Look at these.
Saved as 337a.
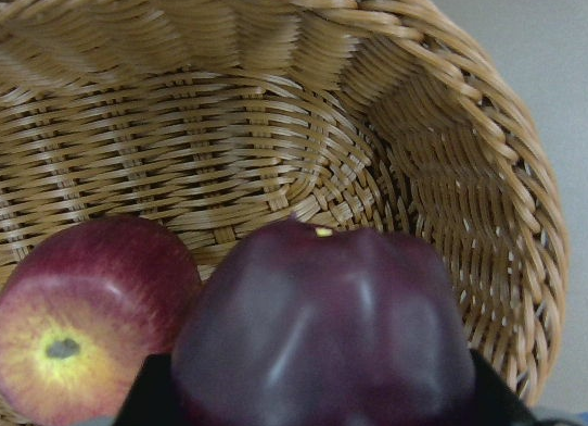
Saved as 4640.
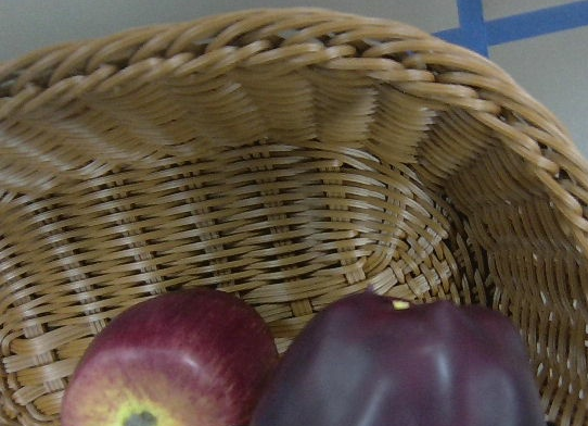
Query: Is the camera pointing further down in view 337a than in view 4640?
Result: Yes
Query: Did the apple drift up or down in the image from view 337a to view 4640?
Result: Down
